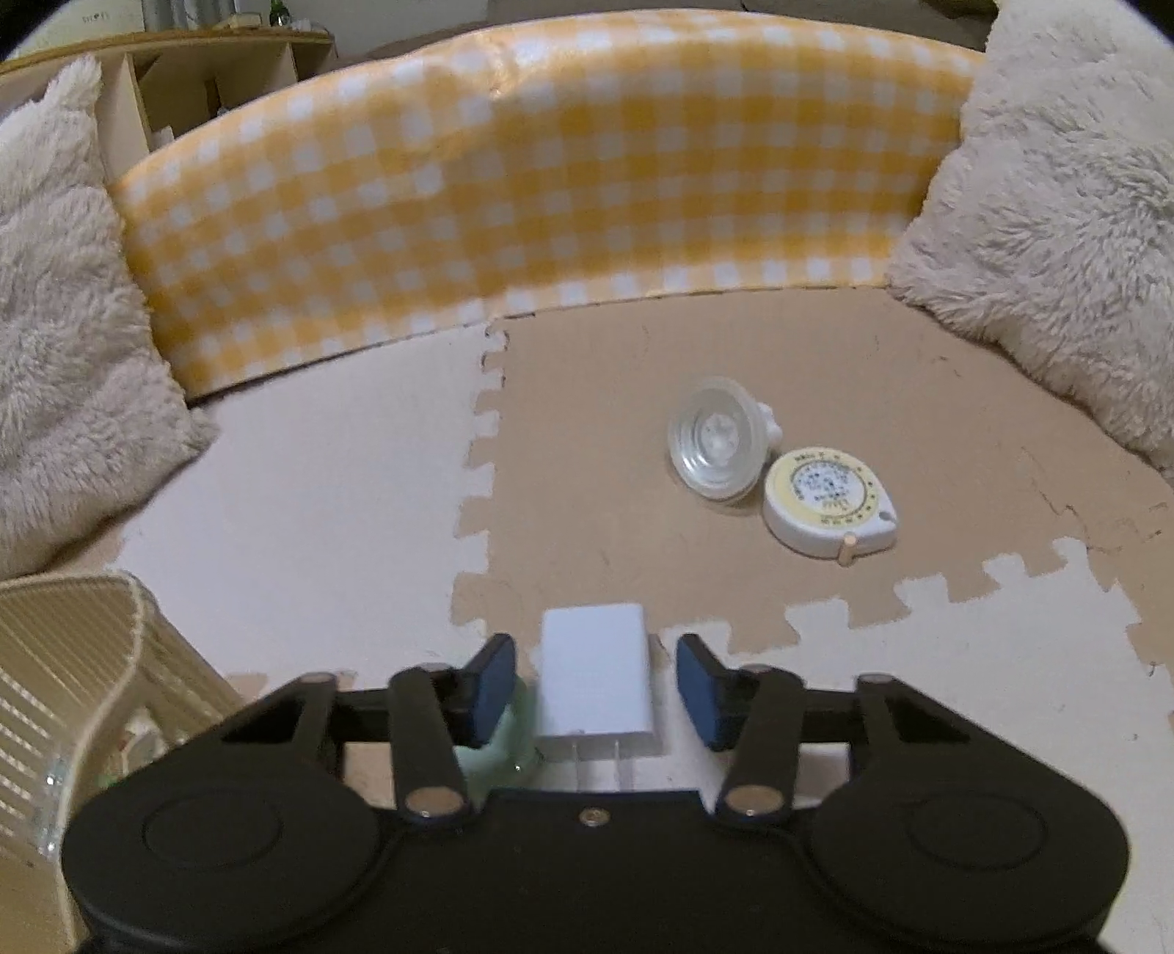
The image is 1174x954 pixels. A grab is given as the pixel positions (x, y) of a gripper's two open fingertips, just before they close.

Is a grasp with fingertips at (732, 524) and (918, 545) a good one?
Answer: Yes

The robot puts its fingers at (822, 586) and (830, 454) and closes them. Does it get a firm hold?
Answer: Yes

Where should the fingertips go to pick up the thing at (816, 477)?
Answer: [[745, 550], [892, 483]]

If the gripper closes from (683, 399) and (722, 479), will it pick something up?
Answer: No

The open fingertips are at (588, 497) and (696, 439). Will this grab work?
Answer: No

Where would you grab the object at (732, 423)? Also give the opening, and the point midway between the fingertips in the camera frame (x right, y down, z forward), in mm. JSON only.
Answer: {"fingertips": [[666, 473], [777, 420]], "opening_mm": 63, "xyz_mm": [56, -28, 237]}

